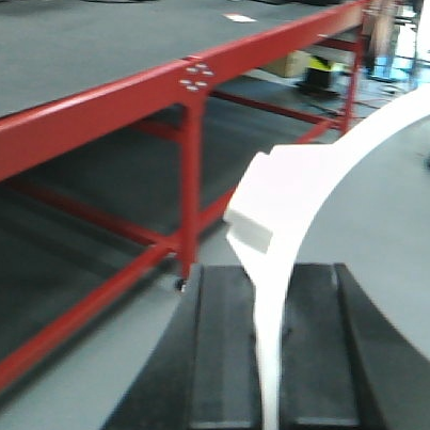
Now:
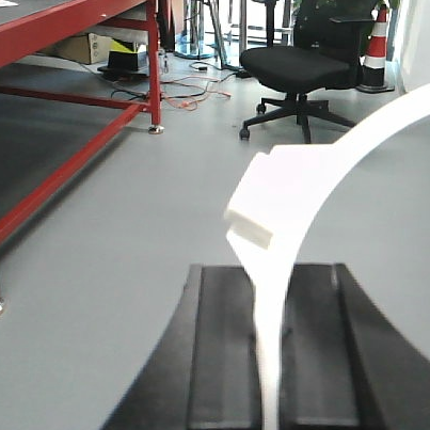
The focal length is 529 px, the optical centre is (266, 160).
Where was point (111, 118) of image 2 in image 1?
[302, 131]
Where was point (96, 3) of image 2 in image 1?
[317, 24]
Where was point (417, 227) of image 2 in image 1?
out of view
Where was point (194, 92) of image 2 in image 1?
hidden
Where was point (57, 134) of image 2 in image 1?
[255, 138]
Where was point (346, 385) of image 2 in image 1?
on the gripper
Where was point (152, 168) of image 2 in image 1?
hidden
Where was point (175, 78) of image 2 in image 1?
[363, 99]
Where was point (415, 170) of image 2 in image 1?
out of view
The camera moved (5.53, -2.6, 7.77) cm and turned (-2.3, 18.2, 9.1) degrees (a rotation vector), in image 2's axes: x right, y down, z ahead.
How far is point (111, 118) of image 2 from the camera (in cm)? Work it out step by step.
Same point in image 1: (302, 131)
Lens distortion: small
Without the rotation = (302, 131) rotated by (2.3, -18.2, -9.1) degrees = (125, 117)
Shift in x = 125 - 111 = 14 px
Pixels from centre = 125 - 266 = -141 px
Depth = (focal length · move right - pixels from centre · move ahead) / shift = (529 · 5.53 - (-141) · 7.77) / 14 = (2925.37 - (-1095.57)) / 14 = 4020.94 / 14 = 287.2 cm
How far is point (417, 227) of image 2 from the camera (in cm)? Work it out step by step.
Same point in image 1: out of view, so can't triangulate
Depth ≈ 209.7 cm
